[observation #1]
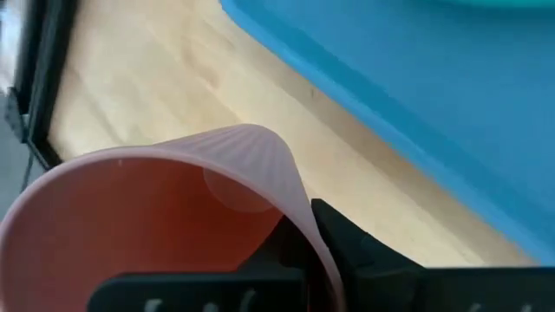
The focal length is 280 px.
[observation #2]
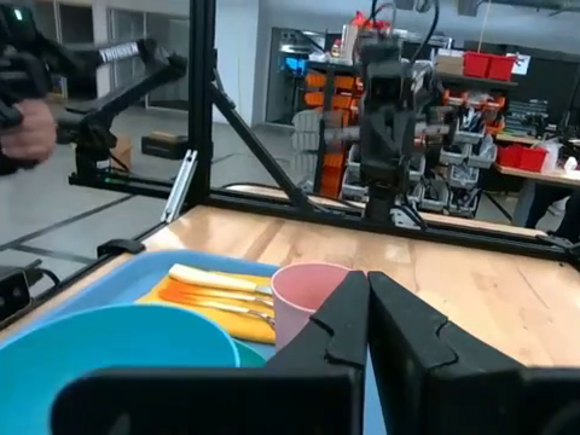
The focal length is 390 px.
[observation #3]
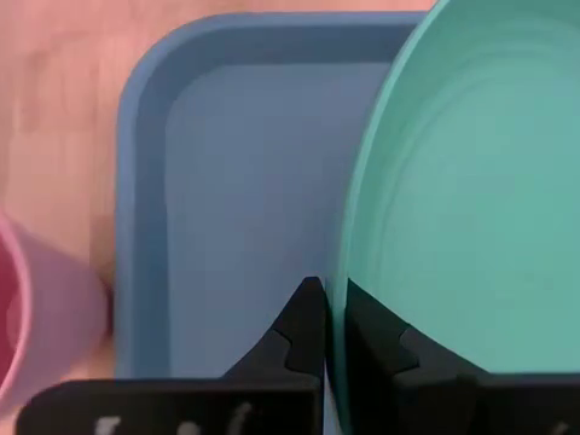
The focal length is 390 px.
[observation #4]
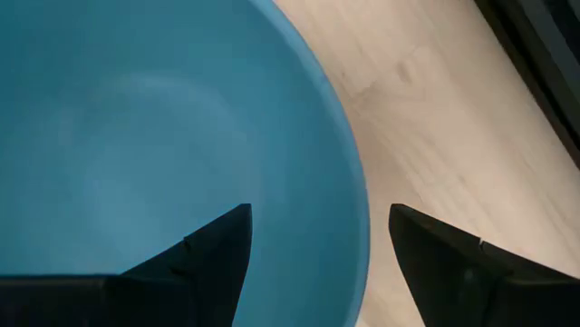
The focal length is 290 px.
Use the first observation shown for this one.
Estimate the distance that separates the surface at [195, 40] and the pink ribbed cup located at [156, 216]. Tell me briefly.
Close to 162 millimetres.
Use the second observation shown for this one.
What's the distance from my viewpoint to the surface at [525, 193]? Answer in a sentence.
Its depth is about 2282 millimetres.
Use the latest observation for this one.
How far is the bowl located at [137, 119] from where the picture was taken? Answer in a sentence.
That's 132 millimetres.
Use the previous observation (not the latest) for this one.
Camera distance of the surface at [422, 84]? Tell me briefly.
Approximately 120 millimetres.
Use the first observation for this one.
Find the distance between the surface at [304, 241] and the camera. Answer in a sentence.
I'd estimate 71 millimetres.
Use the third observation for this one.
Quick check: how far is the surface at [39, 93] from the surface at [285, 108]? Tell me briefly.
Approximately 127 millimetres.
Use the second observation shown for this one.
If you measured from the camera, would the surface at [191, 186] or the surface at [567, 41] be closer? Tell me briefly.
The surface at [191, 186].
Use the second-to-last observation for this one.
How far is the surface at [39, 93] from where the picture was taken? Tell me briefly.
Approximately 199 millimetres.
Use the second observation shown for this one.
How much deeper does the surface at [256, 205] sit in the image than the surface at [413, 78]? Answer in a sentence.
The surface at [256, 205] is farther by 257 millimetres.
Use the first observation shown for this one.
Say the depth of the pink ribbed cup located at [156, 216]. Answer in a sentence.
I'd say 128 millimetres.
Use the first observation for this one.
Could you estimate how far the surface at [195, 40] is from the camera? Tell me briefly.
Roughly 231 millimetres.
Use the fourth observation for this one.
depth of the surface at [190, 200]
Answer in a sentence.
I'd estimate 141 millimetres.
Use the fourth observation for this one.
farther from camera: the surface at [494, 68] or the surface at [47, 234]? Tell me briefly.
Looks like the surface at [47, 234].
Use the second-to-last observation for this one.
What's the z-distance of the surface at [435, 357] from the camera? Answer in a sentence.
It's 63 millimetres away.
